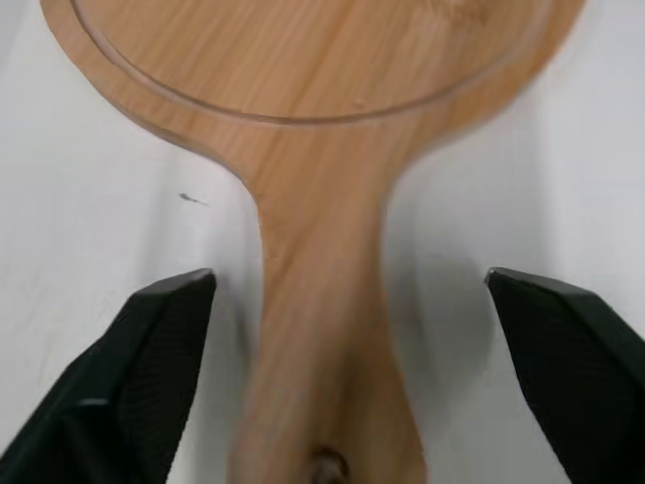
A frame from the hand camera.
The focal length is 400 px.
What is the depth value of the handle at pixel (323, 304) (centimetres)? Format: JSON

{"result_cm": 9.2}

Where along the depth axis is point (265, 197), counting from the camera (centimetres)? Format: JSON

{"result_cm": 10.4}

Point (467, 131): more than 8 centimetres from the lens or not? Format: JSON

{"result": true}

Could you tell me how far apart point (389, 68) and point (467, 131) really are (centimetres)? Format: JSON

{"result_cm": 2.9}

